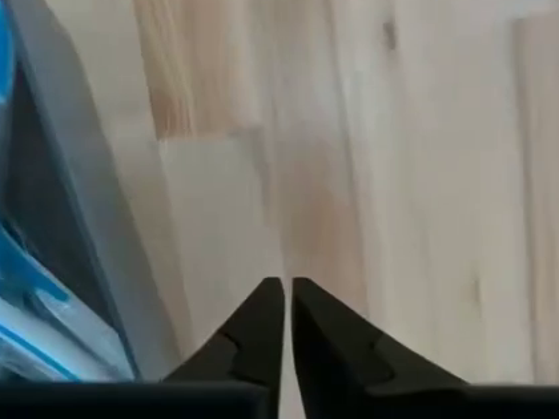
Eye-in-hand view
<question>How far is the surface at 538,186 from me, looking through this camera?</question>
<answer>20.1 cm.</answer>
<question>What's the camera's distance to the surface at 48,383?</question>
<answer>3.3 cm.</answer>
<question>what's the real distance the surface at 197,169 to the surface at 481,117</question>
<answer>12.5 cm.</answer>
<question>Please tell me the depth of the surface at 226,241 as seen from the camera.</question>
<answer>18.1 cm.</answer>
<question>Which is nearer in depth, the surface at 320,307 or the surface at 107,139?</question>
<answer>The surface at 320,307.</answer>
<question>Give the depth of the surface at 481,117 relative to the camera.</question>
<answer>19.4 cm.</answer>
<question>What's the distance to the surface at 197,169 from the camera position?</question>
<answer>17.7 cm.</answer>
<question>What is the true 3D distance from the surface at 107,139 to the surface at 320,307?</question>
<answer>12.4 cm.</answer>
